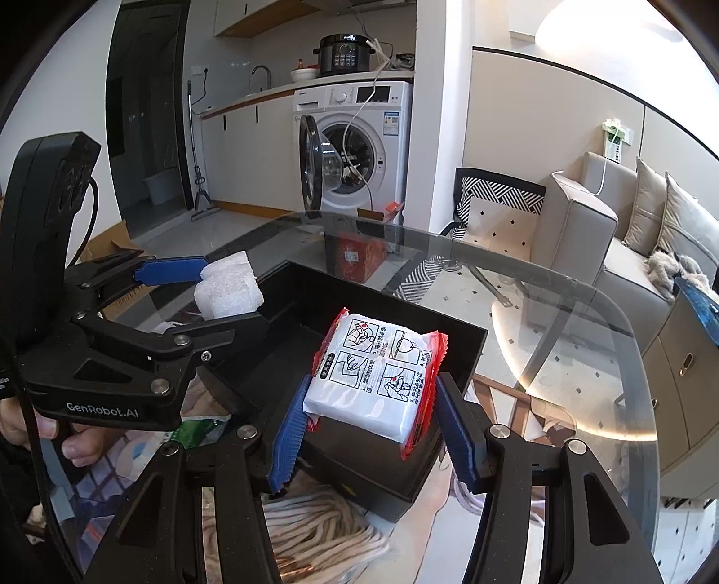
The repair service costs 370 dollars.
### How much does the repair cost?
The repair costs 370 dollars.

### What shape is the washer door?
Round

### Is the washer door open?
Yes, it's open.

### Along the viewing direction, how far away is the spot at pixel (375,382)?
10.7 cm

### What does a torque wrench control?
How tightly a bolt is turned.

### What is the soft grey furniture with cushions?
Sofa

